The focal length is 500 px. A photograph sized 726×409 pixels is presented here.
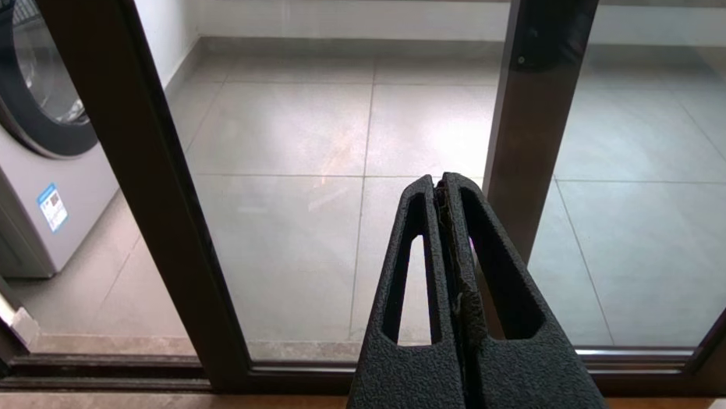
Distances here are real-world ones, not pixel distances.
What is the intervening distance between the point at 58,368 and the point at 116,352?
0.355 feet

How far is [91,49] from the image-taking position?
1.799 ft

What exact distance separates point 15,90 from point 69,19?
668 millimetres

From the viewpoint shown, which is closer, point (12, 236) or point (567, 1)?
point (567, 1)

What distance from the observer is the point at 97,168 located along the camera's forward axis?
1364mm

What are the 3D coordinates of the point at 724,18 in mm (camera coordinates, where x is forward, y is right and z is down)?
(473, 364, -188)

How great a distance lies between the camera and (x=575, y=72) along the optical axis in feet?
1.81

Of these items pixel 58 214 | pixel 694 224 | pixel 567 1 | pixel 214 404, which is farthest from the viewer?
pixel 58 214

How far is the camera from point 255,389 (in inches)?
39.91

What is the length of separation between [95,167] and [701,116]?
135.9 centimetres

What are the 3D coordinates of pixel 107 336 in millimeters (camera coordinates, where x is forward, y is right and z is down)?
(1167, -577, 300)

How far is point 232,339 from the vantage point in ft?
2.97

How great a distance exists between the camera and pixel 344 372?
95.9 centimetres

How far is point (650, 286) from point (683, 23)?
0.45 m

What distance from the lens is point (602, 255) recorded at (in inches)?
28.83

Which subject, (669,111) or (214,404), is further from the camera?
(214,404)

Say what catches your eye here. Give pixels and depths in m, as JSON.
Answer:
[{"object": "floor track", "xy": [93, 376], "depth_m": 1.075}]

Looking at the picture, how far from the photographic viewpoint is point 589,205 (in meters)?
0.67
